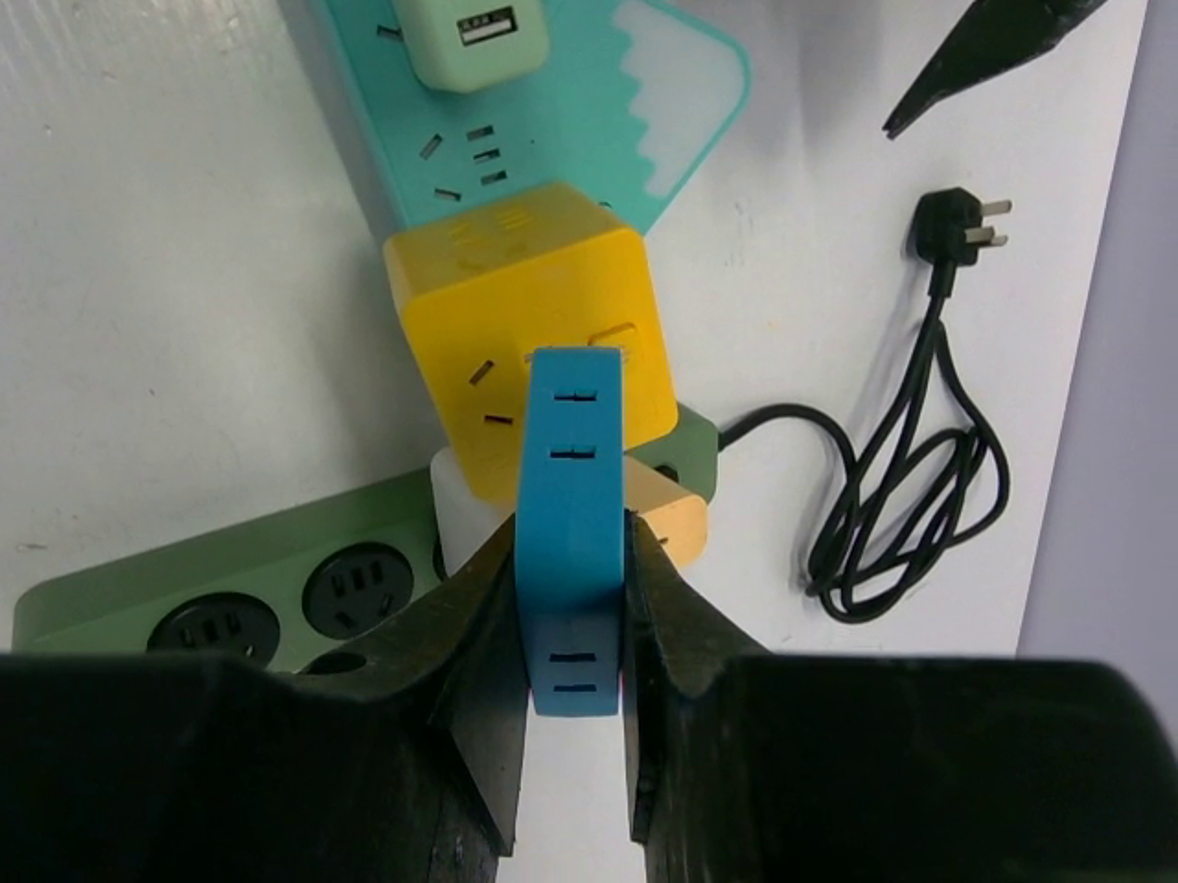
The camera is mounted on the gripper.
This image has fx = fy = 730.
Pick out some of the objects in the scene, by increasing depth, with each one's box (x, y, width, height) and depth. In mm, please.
light green USB adapter: [394, 0, 155, 94], 153 mm
yellow plug adapter: [385, 184, 292, 318], 161 mm
teal power strip: [315, 0, 434, 234], 210 mm
green power strip: [13, 469, 427, 202], 227 mm
green power strip: [629, 403, 89, 99], 303 mm
black power cord: [720, 189, 291, 435], 422 mm

